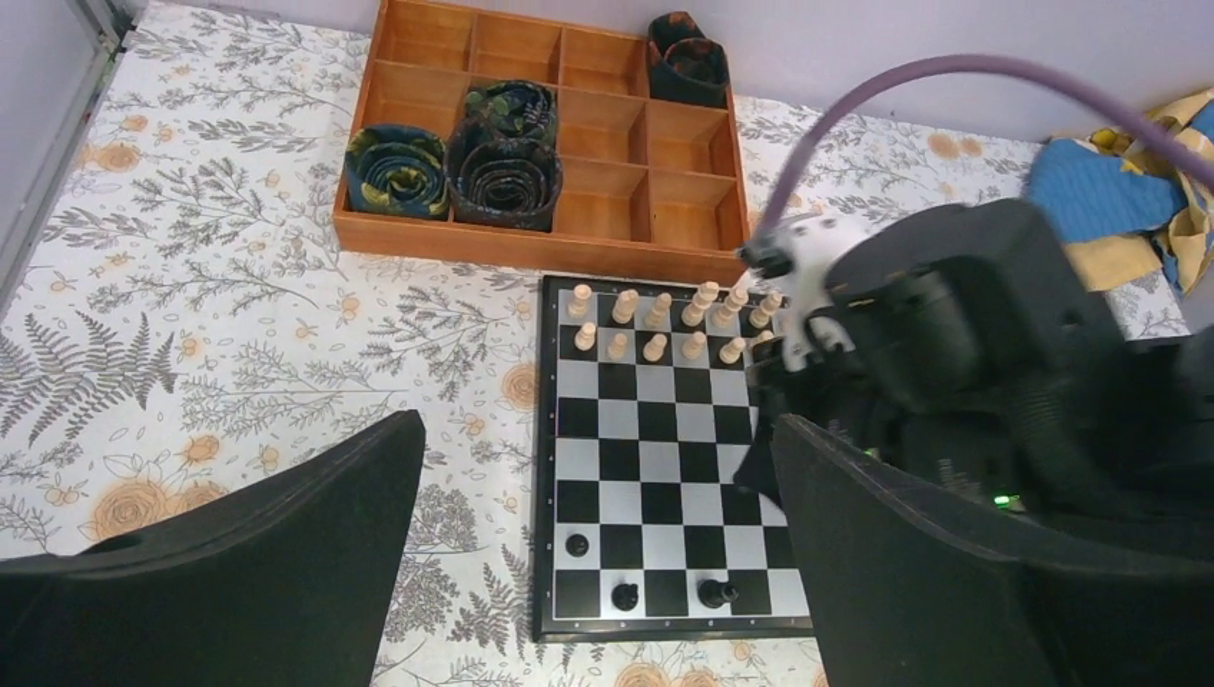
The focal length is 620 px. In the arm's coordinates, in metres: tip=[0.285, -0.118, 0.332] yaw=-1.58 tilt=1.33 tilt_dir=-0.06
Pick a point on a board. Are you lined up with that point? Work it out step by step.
Board: pixel (646, 422)
Where the gripper would land if it went straight down: (516, 571)
Gap right in the image ≈ 0.092 m
Gap up in the image ≈ 0.112 m
Image right, in the arm's axes = (cos(yaw), sin(yaw)) = (cos(-1.58), sin(-1.58)) = (-0.009, -1.000)
Image up, in the arm's axes = (-sin(yaw), cos(yaw)) = (1.000, -0.009)
Move = gap right × image right + gap up × image up = 0.092 × (-0.009, -1.000) + 0.112 × (1.000, -0.009) = (0.111, -0.093) m
Target = tip + move = (0.285, -0.118) + (0.111, -0.093) = (0.396, -0.211) m
Distance to move = √(0.111² + (-0.093)²) = 0.145 m
Lined up (within 0.02 m)? 0.145 ≥ 0.02, so no
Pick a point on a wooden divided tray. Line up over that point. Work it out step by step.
Wooden divided tray: pixel (650, 206)
Where the gripper would land if it went straight down: (516, 571)
Gap right in the image ≈ 0.091 m
Gap up in the image ≈ 0.299 m
Image right, in the arm's axes = (cos(yaw), sin(yaw)) = (cos(-1.58), sin(-1.58)) = (-0.009, -1.000)
Image up, in the arm's axes = (-sin(yaw), cos(yaw)) = (1.000, -0.009)
Move = gap right × image right + gap up × image up = 0.091 × (-0.009, -1.000) + 0.299 × (1.000, -0.009) = (0.298, -0.094) m
Target = tip + move = (0.285, -0.118) + (0.298, -0.094) = (0.583, -0.212) m
Distance to move = √(0.298² + (-0.094)²) = 0.312 m
Already lined up (within 0.02 m)? 0.312 ≥ 0.02, so no
